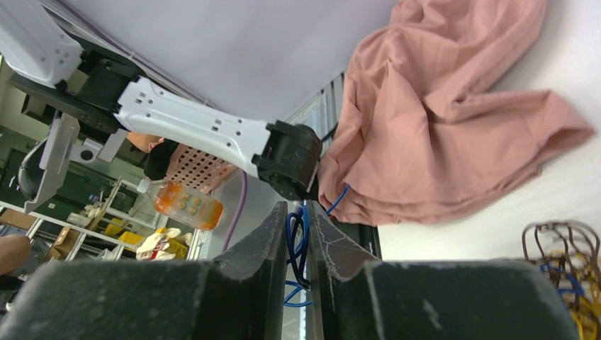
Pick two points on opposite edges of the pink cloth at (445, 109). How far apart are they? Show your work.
Physical span ≈ 25.0 cm
Edges: (341, 114), (569, 105)
Span in the image = sqrt((569 - 341)^2 + (114 - 105)^2) = 228 px
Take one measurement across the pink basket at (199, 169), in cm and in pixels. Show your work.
Physical span ≈ 15.0 cm
Edges: (171, 160), (223, 179)
Span in the image = sqrt((223 - 171)^2 + (179 - 160)^2) = 55 px
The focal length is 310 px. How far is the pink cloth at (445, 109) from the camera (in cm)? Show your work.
Depth = focal length * physical span / span in the image = 310 * 25.0 / 228 = 34.0 cm
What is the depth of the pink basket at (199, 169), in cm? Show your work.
Depth = focal length * physical span / span in the image = 310 * 15.0 / 55 = 84.5 cm
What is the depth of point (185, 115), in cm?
38.3
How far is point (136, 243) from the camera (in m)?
3.86
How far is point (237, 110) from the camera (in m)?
0.75
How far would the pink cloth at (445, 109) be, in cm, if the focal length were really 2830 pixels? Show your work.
Depth = focal length * physical span / span in the image = 2830 * 25.0 / 228 = 310.3 cm
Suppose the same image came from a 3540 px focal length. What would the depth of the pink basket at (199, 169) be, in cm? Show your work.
Depth = focal length * physical span / span in the image = 3540 * 15.0 / 55 = 965.5 cm
